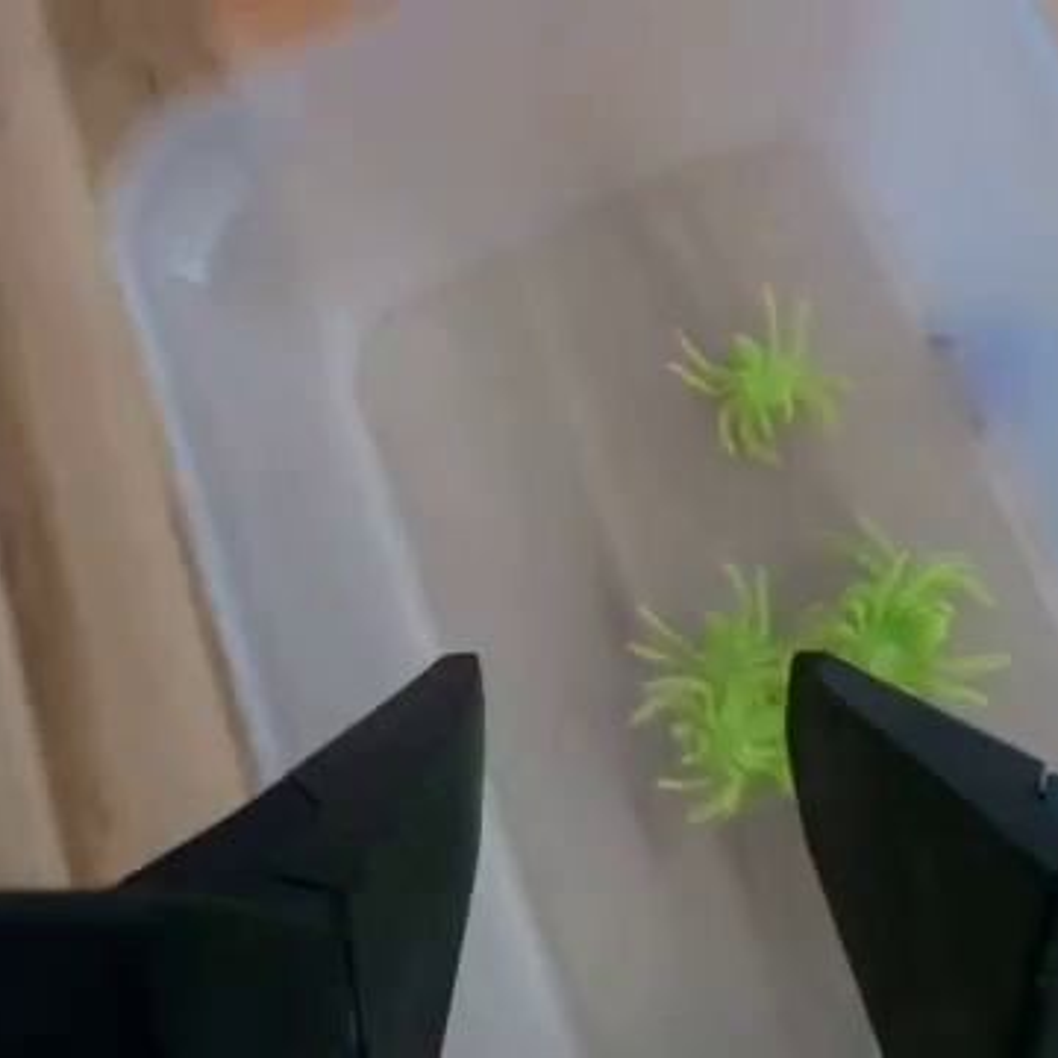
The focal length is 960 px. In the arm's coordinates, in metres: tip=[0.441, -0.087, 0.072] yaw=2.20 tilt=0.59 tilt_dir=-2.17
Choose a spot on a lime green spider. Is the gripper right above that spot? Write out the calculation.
Lime green spider: at (883, 630)
Going straight down, the gripper lands at: (698, 701)
Error right in the picture ≈ 0.033 m
Error up in the picture ≈ 0.013 m
Picture right, in the arm's axes = (cos(yaw), sin(yaw)) = (cos(2.20), sin(2.20)) = (-0.589, 0.808)
Picture up, in the arm's axes = (-sin(yaw), cos(yaw)) = (-0.808, -0.589)
Move = error right * picture right + error up * picture up = 0.033 * (-0.589, 0.808) + 0.013 * (-0.808, -0.589) = (-0.030, 0.019) m
New position = tip + move = (0.441, -0.087) + (-0.030, 0.019) = (0.411, -0.068) m
Distance to move = sqrt((-0.030)^2 + 0.019^2) = 0.036 m
Lined up (within 0.02 m)? 0.036 >= 0.02, so no
